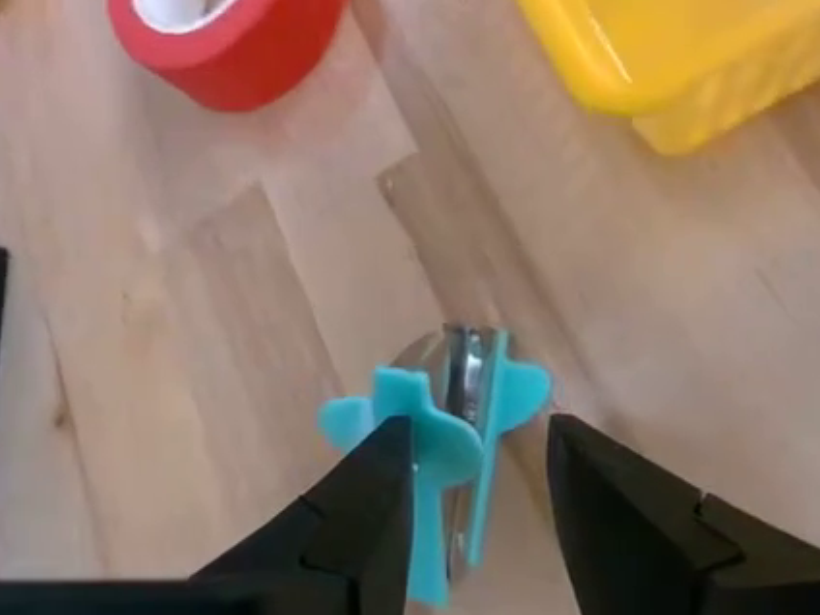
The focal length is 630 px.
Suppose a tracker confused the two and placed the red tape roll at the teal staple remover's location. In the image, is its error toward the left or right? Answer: right
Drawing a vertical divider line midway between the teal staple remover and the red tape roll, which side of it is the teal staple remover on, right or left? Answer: right
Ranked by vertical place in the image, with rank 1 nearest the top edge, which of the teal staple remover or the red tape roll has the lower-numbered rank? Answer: the red tape roll
